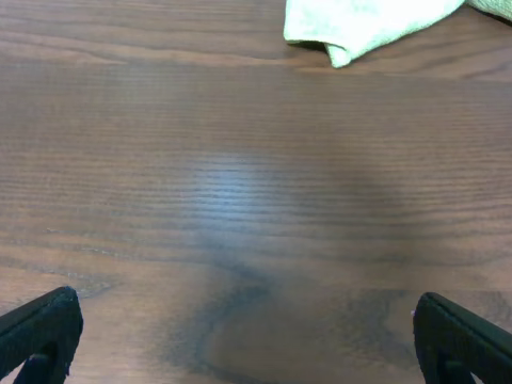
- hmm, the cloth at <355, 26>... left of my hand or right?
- Right.
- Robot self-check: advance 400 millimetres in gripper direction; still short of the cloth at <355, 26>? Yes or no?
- No.
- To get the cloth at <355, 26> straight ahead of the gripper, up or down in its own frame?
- Up.
